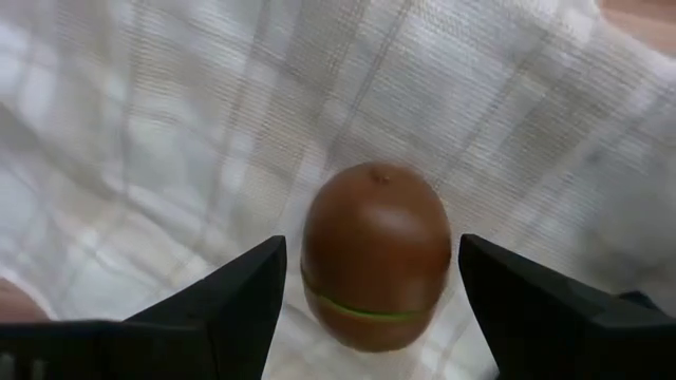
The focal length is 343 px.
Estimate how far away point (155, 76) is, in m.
0.123
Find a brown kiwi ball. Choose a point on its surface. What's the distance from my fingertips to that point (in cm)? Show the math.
Where the fingertips would meet: pixel (377, 248), depth ≈ 10.9 cm
Brown kiwi ball: pixel (375, 253), depth ≈ 9.6 cm
Forward = object depth - fingertip depth = 9.6 - 10.9 = -1.3 cm
Right of the fingertips ≈ -0.2 cm
Down from the fingertips ≈ -0.1 cm
Total distance = sqrt(forward^2 + right^2 + down^2) = sqrt((-1.3)^2 + (-0.2)^2 + (-0.1)^2) = 1.3 cm
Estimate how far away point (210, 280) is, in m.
0.072
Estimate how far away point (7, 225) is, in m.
0.176
